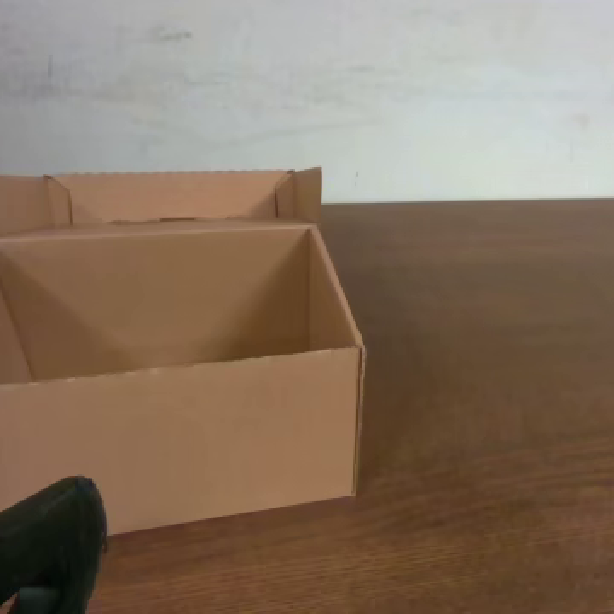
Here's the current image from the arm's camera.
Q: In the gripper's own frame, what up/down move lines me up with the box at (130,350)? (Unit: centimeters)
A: down by 11.3
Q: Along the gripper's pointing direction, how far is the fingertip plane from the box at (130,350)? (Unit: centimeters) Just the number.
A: 24.4
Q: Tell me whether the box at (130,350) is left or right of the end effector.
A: left
